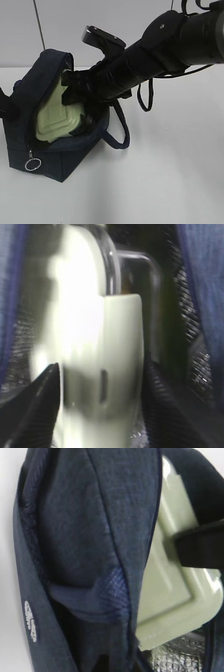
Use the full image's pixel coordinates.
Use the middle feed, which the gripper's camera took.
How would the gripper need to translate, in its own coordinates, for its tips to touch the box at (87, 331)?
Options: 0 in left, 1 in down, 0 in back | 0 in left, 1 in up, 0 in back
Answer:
0 in left, 1 in up, 0 in back
